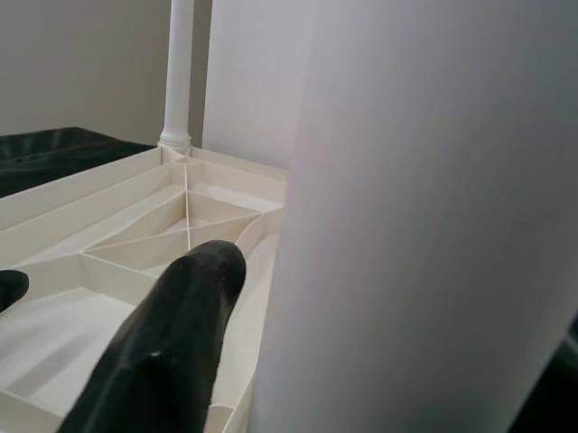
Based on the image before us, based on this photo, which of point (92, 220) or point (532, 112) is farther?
point (92, 220)

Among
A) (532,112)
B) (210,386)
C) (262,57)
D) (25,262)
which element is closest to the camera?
(532,112)

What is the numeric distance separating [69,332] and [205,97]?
1.476 feet

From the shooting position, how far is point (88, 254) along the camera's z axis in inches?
11.60

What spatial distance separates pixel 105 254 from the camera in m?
0.30

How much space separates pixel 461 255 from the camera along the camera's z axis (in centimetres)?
4.9

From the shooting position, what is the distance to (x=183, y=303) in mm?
69

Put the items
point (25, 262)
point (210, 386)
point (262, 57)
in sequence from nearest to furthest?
point (210, 386) → point (25, 262) → point (262, 57)

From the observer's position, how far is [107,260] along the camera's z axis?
1.005ft

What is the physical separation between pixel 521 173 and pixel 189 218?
1.373ft

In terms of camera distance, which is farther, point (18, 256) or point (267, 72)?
point (267, 72)

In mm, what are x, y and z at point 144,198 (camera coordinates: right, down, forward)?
(-194, -19, 488)

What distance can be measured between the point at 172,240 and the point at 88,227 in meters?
0.12

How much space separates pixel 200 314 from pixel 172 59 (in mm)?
542

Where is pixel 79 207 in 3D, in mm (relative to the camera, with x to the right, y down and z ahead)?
(-228, -4, 392)

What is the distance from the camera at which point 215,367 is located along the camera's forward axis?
72 mm

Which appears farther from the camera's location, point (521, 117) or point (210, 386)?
point (210, 386)

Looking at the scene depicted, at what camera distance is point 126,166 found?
1.605ft

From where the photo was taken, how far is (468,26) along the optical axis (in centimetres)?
4.6

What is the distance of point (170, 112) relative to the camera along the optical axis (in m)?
0.56

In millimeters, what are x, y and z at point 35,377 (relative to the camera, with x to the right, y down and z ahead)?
(-158, 103, 225)
